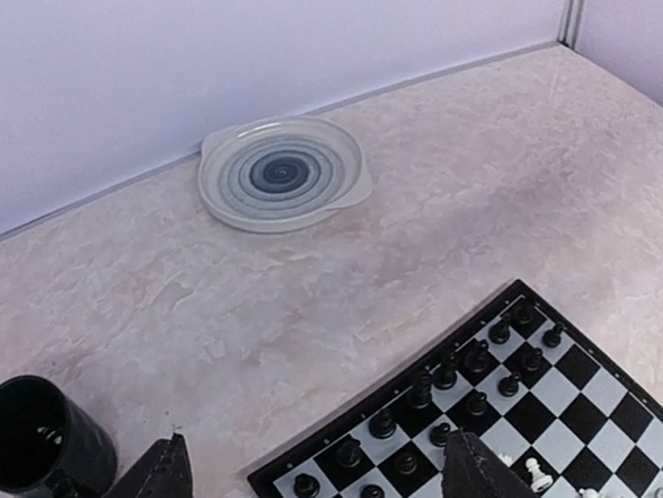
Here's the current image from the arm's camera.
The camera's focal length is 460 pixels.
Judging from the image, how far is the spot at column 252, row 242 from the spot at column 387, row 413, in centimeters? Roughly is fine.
~23 cm

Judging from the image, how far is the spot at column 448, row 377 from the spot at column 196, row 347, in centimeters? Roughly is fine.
~21 cm

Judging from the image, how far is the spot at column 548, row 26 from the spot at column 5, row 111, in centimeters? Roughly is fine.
~91 cm

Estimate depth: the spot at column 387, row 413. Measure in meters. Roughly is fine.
Approximately 0.31 m.

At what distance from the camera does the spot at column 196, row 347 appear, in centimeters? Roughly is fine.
It's about 39 cm away.

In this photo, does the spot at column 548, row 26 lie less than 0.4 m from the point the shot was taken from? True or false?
False.

